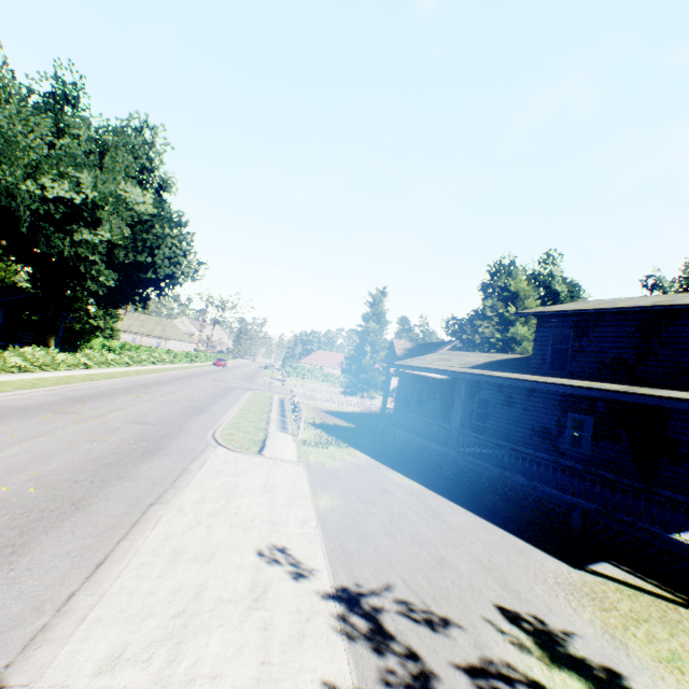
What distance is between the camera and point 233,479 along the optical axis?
954cm

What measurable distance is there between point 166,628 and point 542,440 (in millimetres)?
16707

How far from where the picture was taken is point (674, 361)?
12828mm

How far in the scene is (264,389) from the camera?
36.9m

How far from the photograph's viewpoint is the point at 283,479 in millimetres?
10344

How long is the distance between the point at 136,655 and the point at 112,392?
19.1 meters

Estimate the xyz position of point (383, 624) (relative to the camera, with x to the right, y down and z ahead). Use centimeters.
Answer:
(58, 414, 509)

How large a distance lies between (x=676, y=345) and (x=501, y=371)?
6102 millimetres

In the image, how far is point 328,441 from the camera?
16.6 meters

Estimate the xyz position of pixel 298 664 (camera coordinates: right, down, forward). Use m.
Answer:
(-0.55, 3.84, 4.13)

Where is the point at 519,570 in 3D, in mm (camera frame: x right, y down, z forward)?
(3803, 4902, 7488)

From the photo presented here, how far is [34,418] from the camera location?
1202 cm

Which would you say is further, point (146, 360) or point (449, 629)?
point (146, 360)

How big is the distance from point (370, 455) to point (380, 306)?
35592mm

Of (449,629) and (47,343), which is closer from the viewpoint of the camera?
(449,629)

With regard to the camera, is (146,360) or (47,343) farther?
(146,360)

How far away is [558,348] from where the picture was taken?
16719 mm

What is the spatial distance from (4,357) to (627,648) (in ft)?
88.2

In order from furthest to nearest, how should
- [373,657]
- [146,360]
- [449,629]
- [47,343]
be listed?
[146,360] → [47,343] → [449,629] → [373,657]

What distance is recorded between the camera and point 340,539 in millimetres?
7391

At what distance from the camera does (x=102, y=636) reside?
13.2 ft

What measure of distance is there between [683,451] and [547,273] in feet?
197

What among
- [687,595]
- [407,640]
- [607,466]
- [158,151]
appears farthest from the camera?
[158,151]
